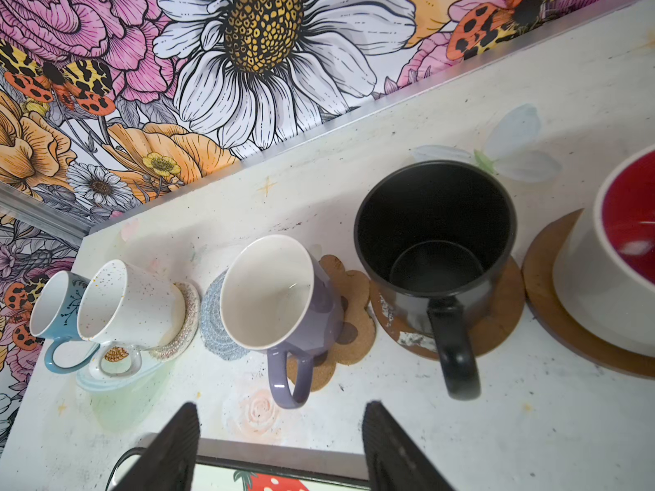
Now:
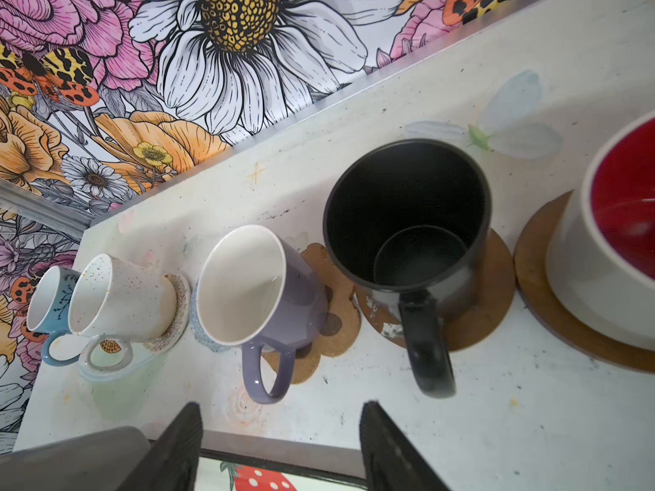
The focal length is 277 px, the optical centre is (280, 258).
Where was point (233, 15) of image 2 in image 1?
[254, 39]
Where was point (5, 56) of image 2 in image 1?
[26, 64]
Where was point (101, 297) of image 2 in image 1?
[113, 303]
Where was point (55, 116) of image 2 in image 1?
[67, 124]
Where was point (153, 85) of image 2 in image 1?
[170, 99]
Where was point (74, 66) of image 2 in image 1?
[94, 77]
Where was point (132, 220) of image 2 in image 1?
[136, 228]
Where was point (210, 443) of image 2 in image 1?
[221, 452]
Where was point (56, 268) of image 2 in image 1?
[64, 273]
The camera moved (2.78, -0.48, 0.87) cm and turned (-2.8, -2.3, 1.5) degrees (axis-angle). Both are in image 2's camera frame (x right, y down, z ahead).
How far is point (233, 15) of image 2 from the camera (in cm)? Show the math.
Same point in image 1: (254, 39)
Lens distortion: small, but non-square pixels can throw off triangulation
Depth ≈ 30.5 cm
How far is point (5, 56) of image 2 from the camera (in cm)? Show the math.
Same point in image 1: (26, 64)
Lens distortion: small, but non-square pixels can throw off triangulation
Depth ≈ 35.6 cm
